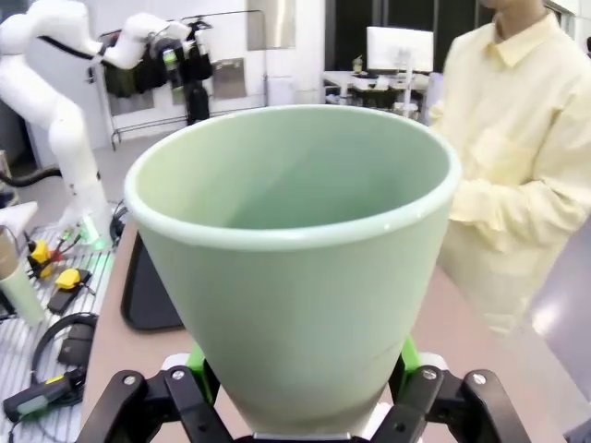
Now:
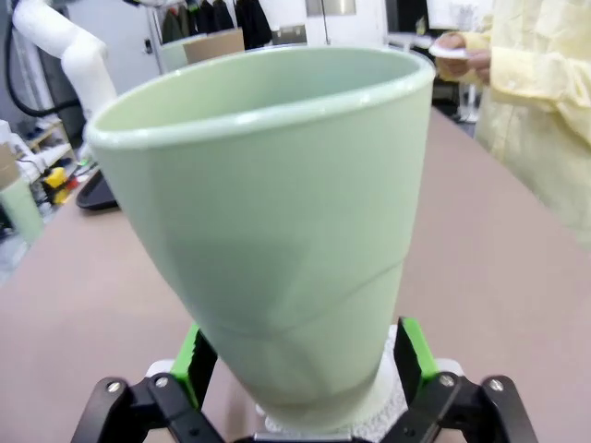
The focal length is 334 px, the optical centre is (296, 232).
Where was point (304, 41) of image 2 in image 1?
[242, 76]
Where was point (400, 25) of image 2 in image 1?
[336, 60]
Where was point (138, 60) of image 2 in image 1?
[81, 89]
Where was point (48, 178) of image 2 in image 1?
[33, 253]
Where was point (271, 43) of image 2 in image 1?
[210, 77]
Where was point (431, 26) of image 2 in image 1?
[370, 66]
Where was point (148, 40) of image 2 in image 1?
[91, 68]
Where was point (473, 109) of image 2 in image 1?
hidden
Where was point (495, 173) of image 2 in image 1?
[447, 291]
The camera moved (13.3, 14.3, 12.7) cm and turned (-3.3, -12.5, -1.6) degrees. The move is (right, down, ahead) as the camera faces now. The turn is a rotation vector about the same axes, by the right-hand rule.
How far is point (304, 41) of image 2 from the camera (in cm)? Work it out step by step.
Match in image 1: (242, 76)
Lens distortion: too large to triangulate
Depth by eye ≈ 365.0 cm
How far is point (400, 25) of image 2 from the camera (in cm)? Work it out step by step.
Match in image 1: (336, 60)
Lens distortion: too large to triangulate
Depth by eye ≈ 363.7 cm
